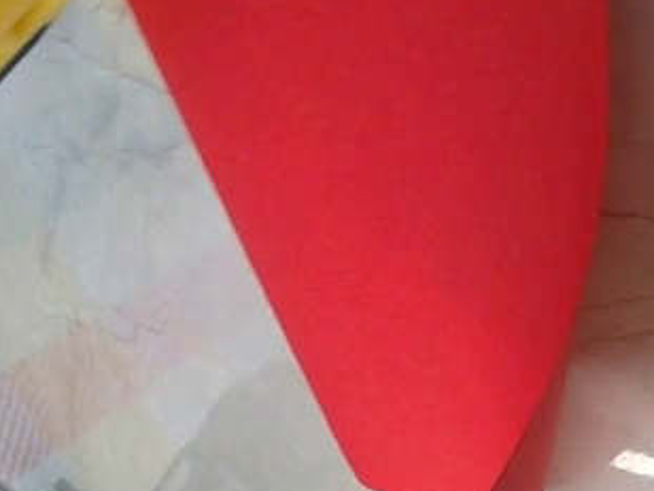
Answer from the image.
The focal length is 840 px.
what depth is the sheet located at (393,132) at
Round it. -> about 11 centimeters
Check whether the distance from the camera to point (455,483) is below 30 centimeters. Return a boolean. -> true
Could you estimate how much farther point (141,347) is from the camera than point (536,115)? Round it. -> about 14 centimeters
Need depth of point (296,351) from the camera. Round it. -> about 16 centimeters
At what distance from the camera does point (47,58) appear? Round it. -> about 18 centimeters
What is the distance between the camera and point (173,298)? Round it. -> about 20 centimeters
